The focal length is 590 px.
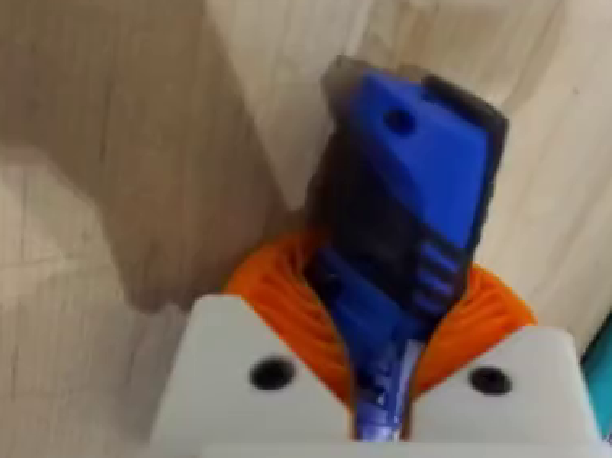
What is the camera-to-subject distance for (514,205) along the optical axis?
0.231 m

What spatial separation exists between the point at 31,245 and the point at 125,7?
0.067 meters

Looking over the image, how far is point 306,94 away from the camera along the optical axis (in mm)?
166

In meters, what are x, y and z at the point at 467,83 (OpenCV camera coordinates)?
(0.052, -0.047, 0.187)

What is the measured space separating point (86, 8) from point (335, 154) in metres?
0.078

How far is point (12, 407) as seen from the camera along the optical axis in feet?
0.620

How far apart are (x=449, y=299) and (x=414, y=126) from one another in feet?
0.160

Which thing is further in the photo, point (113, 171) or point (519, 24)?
point (519, 24)

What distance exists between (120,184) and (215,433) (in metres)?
0.074

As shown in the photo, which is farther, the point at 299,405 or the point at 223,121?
the point at 223,121

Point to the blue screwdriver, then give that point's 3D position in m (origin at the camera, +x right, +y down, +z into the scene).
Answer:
(396, 229), at (0.025, 0.000, 0.162)

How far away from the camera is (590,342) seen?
0.328 metres

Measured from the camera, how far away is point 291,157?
0.580ft

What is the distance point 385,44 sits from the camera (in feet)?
0.547

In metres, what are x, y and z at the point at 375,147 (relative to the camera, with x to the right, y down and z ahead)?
(0.019, -0.023, 0.163)

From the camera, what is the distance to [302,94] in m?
0.166

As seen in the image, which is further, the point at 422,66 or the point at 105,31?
the point at 422,66

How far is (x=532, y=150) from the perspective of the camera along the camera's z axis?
217mm
